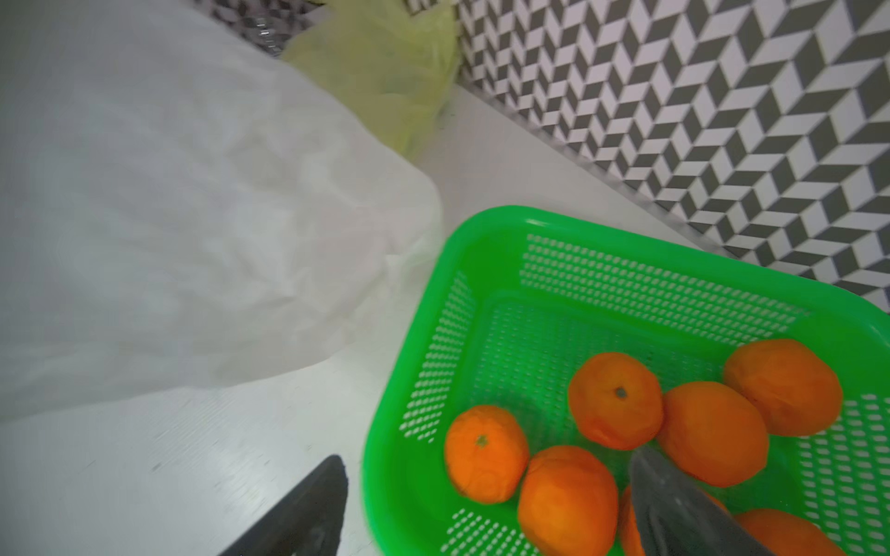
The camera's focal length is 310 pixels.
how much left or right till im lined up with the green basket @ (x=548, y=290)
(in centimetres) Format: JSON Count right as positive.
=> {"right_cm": 8.4}
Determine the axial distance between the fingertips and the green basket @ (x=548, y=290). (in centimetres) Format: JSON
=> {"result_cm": 23.4}
